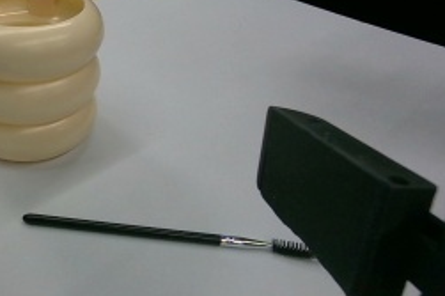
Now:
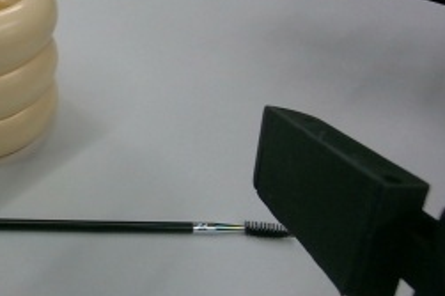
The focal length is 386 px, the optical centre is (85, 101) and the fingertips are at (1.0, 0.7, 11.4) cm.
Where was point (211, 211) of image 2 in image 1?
[241, 228]
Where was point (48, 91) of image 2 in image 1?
[88, 105]
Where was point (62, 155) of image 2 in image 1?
[98, 165]
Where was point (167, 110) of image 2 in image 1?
[199, 133]
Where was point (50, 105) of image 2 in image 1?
[89, 118]
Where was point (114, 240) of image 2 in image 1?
[144, 245]
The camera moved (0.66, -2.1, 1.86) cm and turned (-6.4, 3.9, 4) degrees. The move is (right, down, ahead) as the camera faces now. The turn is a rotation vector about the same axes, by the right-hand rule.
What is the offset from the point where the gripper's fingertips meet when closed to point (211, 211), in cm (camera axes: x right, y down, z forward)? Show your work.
Same point in image 1: (241, 228)
Lens distortion: small
With the camera's turn undone = (241, 228) rotated by (6.4, -3.9, -4) degrees = (214, 170)
Parallax in y = 170 - 211 = -41 px
Pixels from centre = 170 - 101 = 69 px
Depth = (focal length · move down - pixels from centre · move ahead) / parallax = (386 · (-2.1) - 69 · 1.86) / (-41) = (-810.6 - 128.34) / (-41) = -938.94 / (-41) = 22.9 cm
Right of the camera = (x - centre x) · depth / focal length = (211 - 85) · 22.9 / 386 = 7.5 cm
Down from the camera = (y - centre y) · depth / focal length = (211 - 101) · 22.9 / 386 = 6.5 cm
Offset = (right, down, depth) - fingertips = (7.5, 6.5, 22.9) - (1.0, 0.7, 11.4) = (6.5, 5.8, 11.5) cm
If I closed now, would that point be between the fingertips? no
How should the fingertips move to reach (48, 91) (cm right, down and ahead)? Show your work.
Same point in image 1: (88, 105)
Lens distortion: small
With the camera's turn undone = (88, 105) rotated by (6.4, -3.9, -4) degrees = (60, 62)
Parallax in y = 62 - 91 = -29 px
Pixels from centre = 62 - 101 = -39 px
Depth = (focal length · move down - pixels from centre · move ahead) / parallax = (386 · (-2.1) - (-39) · 1.86) / (-29) = (-810.6 - (-72.54)) / (-29) = -738.06 / (-29) = 25.5 cm
Right of the camera = (x - centre x) · depth / focal length = (48 - 85) · 25.5 / 386 = -2.4 cm
Down from the camera = (y - centre y) · depth / focal length = (91 - 101) · 25.5 / 386 = -0.7 cm
Offset = (right, down, depth) - fingertips = (-2.4, -0.7, 25.5) - (1.0, 0.7, 11.4) = (-3.4, -1.4, 14.1) cm
If I closed now, would that point be between the fingertips? no
